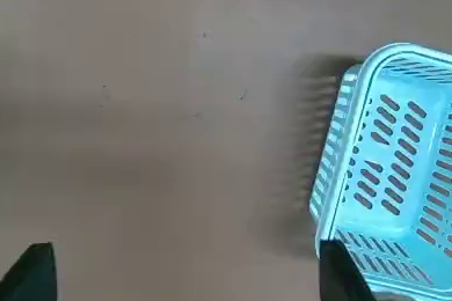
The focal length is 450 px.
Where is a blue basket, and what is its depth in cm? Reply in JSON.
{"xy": [431, 126], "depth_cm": 63.6}
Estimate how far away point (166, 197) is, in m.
0.635
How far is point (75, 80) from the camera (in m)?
0.624
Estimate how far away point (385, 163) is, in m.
0.637
